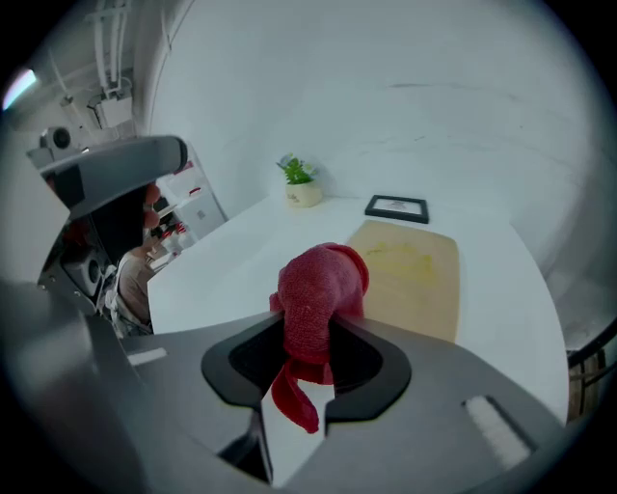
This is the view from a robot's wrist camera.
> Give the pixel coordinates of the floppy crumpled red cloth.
(320, 285)
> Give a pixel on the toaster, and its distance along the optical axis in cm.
I can't tell, because I don't see any toaster.
